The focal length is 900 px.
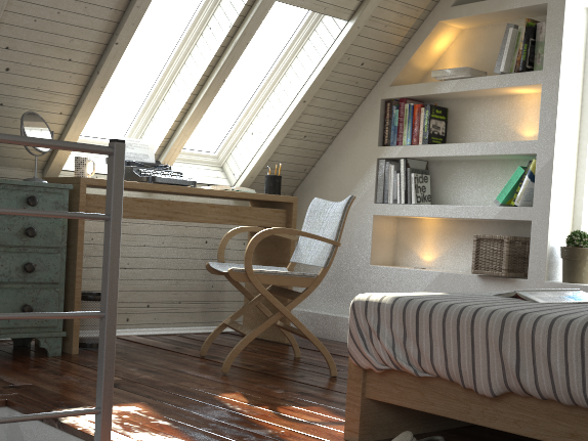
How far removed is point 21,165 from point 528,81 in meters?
2.50

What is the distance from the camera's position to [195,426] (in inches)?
108

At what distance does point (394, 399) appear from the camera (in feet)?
8.40

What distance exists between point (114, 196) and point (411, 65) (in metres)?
3.06

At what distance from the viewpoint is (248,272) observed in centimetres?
374

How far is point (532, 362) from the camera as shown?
2161 millimetres

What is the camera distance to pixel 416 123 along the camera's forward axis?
4959 mm

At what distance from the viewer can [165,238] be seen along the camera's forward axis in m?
5.01

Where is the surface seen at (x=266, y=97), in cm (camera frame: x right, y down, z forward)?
(-15, -69, 510)

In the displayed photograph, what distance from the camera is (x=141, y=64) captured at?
462 cm

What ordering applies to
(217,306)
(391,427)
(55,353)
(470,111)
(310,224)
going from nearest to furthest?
(391,427) < (55,353) < (310,224) < (470,111) < (217,306)

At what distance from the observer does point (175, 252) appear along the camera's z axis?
506 cm

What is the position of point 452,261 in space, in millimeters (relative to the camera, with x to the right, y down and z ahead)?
(866, 226, 4943)

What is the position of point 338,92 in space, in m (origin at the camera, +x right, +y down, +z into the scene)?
(0.25, -0.71, 5.07)

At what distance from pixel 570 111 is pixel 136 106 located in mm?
2207

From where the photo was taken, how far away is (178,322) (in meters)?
5.08

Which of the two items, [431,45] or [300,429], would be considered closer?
[300,429]

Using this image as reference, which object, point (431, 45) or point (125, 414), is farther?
point (431, 45)

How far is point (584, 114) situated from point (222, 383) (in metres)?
2.22

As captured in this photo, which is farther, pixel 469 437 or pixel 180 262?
pixel 180 262

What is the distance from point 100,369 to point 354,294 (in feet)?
9.93

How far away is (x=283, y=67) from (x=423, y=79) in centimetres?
82

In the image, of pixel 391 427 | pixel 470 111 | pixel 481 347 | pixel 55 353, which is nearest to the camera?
pixel 481 347
